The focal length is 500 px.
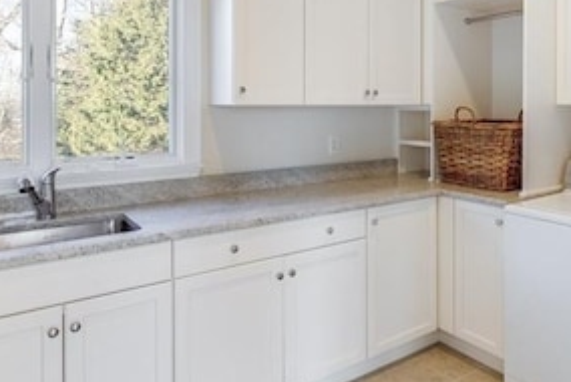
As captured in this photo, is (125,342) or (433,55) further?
(433,55)

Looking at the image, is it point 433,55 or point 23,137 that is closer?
point 23,137

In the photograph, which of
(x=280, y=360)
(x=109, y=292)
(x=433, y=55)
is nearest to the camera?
(x=109, y=292)

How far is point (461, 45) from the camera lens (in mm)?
2982

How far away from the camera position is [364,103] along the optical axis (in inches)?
110

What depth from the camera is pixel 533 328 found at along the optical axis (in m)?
2.22

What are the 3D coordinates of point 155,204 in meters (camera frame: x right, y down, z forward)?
(-0.58, 0.04, 2.59)

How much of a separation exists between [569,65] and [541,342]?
137 cm

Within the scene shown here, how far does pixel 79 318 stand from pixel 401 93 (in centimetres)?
194

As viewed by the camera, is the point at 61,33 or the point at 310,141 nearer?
the point at 61,33

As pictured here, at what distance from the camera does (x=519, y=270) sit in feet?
7.35

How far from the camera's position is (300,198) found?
2.59 metres

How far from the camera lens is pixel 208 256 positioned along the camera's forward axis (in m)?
2.14

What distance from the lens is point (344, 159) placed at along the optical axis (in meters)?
3.14

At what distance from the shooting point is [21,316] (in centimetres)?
187

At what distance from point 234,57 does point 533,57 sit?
4.90ft

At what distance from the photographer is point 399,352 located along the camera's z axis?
2762 mm

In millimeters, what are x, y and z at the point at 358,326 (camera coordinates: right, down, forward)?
(389, 646, 2561)

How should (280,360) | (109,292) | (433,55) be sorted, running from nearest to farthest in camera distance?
(109,292) → (280,360) → (433,55)

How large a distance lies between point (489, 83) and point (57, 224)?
8.41ft

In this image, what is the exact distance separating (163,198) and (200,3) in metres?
0.99

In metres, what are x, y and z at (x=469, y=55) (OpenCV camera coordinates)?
(1.21, -0.89, 3.03)

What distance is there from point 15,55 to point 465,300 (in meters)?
2.42
